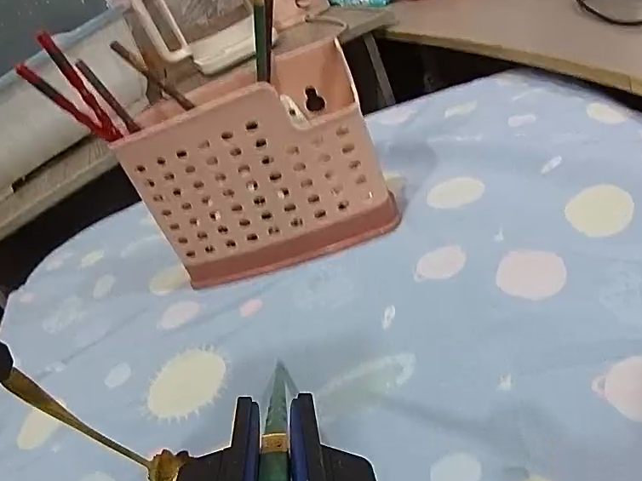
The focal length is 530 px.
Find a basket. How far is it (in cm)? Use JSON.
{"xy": [251, 190], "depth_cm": 39.4}
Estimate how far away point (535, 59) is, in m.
0.50
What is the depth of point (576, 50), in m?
0.46
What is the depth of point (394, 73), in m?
0.88
